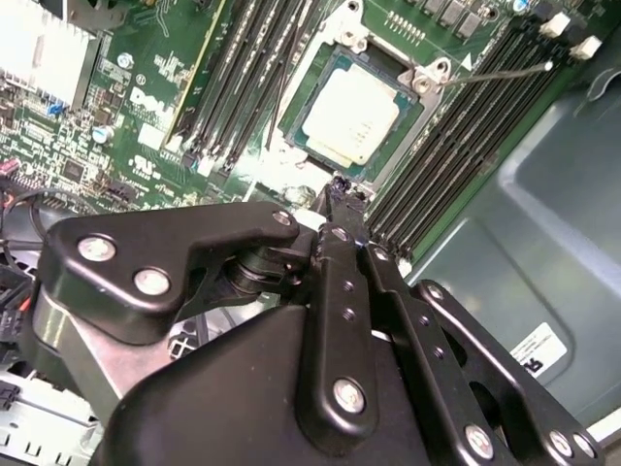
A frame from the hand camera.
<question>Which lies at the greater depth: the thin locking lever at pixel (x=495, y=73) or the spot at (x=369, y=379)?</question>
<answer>The thin locking lever at pixel (x=495, y=73) is more distant.</answer>
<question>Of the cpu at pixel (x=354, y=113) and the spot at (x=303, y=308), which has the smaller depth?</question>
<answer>Looks like the spot at (x=303, y=308).</answer>
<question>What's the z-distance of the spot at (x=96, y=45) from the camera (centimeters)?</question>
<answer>Its depth is about 20.0 cm.</answer>
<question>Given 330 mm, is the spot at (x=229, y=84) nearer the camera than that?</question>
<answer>Yes</answer>
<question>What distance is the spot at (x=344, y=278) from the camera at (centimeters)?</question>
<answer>9.8 cm from the camera.</answer>
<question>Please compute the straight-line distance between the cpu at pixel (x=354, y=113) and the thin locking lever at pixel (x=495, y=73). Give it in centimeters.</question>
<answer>Best guess: 7.7 cm.</answer>
